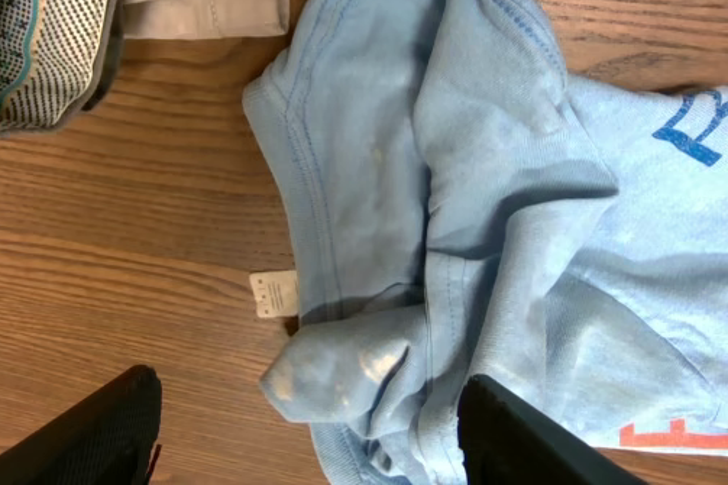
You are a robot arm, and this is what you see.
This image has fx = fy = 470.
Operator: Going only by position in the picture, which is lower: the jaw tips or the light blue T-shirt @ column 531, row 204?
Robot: the jaw tips
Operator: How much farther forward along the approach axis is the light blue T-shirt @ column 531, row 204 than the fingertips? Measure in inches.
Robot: 4.1
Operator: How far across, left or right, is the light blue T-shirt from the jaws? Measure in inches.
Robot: 3.5 right
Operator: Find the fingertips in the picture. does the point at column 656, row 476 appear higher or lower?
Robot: lower
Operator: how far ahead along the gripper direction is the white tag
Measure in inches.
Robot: 5.1
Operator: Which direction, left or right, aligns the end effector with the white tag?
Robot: left
